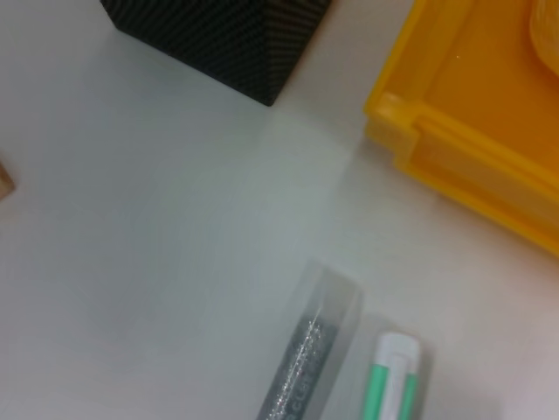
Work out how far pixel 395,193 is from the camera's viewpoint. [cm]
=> 20.1 cm
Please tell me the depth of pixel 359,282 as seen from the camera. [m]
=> 0.196 m
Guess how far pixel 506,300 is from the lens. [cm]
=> 19.5 cm
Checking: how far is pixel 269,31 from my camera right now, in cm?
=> 15.4 cm
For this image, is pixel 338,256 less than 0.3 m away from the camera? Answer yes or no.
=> yes
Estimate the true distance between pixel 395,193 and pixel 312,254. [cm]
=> 3.9 cm
